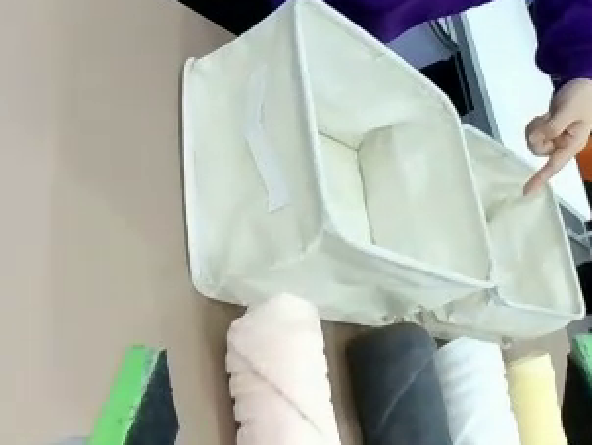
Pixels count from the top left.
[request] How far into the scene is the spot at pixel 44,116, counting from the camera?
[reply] 47.7cm
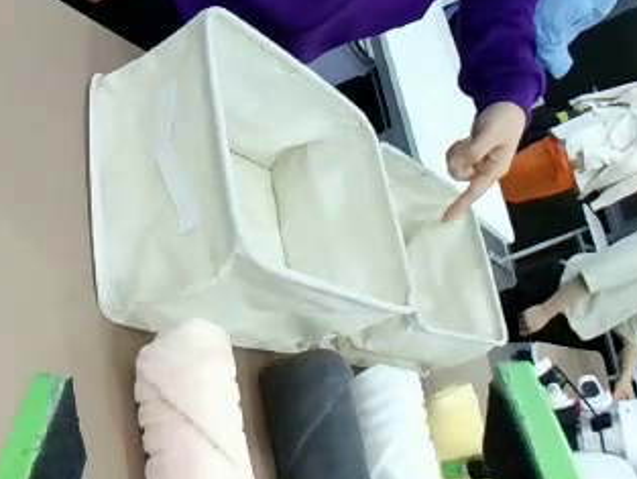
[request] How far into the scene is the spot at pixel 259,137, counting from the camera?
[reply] 72.6cm
